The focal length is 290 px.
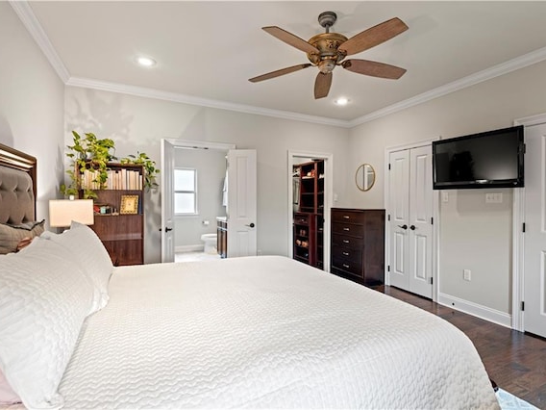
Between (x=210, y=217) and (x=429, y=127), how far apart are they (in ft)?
17.2

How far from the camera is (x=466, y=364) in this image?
3.83 feet

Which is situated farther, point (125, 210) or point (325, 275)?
point (125, 210)

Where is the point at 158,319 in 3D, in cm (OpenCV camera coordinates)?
(-47, 47, 122)

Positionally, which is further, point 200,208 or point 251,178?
point 200,208

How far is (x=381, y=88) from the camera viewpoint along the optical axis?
3.55 metres

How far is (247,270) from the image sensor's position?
210 cm

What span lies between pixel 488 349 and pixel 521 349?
0.90ft

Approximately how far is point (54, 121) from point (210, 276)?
2402 mm

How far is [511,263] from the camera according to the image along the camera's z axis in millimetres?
2916

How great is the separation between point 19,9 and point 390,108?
4.12 meters

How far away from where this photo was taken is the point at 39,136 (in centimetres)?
252

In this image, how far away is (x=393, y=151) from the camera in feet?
14.1

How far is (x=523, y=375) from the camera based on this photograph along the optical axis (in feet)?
6.97

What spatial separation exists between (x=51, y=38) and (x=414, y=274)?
4734mm

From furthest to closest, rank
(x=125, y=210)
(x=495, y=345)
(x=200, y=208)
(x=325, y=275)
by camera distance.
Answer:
(x=200, y=208) → (x=125, y=210) → (x=495, y=345) → (x=325, y=275)

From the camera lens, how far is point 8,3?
1.95m

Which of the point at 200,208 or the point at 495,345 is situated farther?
the point at 200,208

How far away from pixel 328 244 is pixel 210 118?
9.04 ft

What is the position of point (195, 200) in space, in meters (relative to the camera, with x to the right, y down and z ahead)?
(-1.90, -0.11, 7.23)

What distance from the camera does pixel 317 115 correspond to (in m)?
4.69

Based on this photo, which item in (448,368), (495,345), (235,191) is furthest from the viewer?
(235,191)

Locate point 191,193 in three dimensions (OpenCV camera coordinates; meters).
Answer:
(-1.99, -0.27, 7.21)
